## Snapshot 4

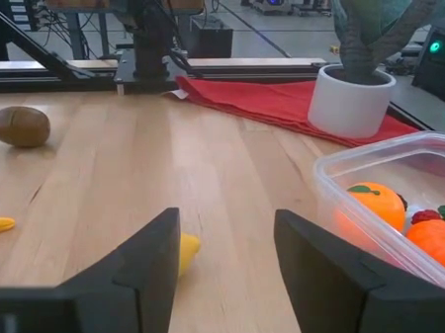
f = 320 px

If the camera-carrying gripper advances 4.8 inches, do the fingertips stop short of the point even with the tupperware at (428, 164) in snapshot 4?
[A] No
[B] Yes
B
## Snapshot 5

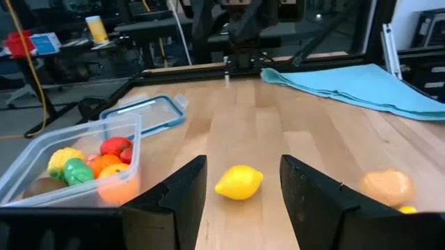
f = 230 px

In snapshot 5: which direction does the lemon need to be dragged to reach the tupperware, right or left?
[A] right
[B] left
B
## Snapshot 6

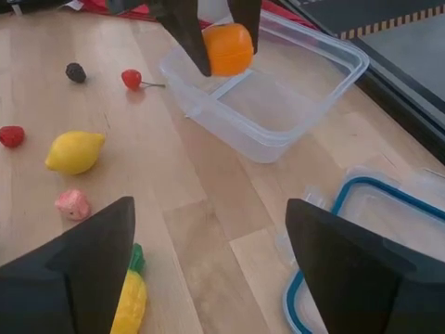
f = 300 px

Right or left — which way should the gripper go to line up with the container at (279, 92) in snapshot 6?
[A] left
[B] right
B
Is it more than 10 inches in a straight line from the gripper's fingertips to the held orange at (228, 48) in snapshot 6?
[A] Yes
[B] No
B
